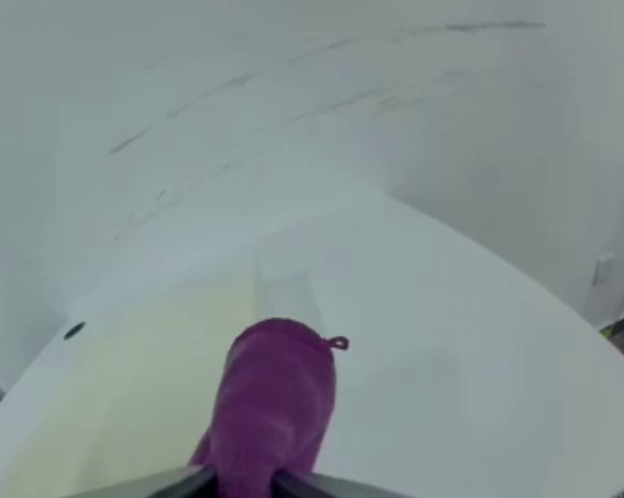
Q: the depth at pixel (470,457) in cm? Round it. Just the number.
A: 15
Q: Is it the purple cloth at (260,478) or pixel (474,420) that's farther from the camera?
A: pixel (474,420)
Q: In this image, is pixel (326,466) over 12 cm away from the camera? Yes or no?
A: Yes.
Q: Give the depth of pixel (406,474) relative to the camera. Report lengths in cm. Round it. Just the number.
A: 14
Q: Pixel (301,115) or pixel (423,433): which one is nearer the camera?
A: pixel (423,433)
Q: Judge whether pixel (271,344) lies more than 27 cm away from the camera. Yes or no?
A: No.
